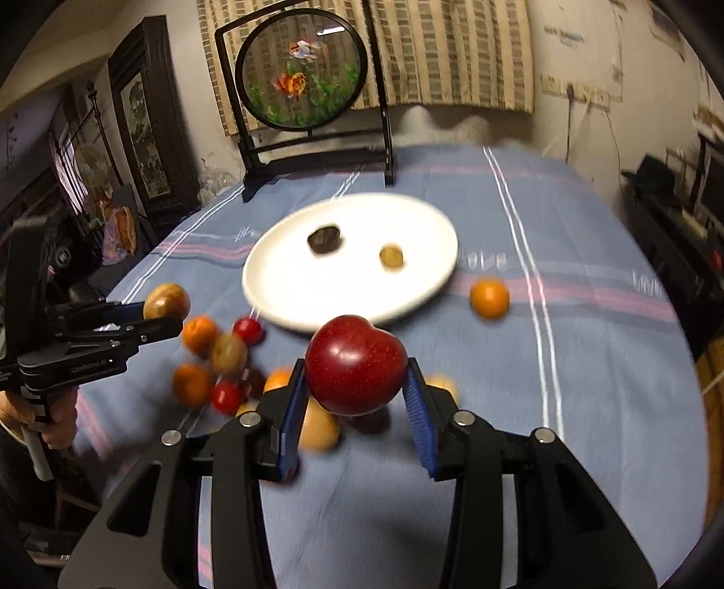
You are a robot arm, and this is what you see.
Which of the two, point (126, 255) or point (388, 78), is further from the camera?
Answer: Point (126, 255).
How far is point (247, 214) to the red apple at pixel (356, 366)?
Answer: 51.3 cm.
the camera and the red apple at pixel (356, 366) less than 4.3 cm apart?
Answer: No.
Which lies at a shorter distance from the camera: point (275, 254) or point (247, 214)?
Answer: Point (275, 254).
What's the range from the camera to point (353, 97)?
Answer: 45.9 cm.
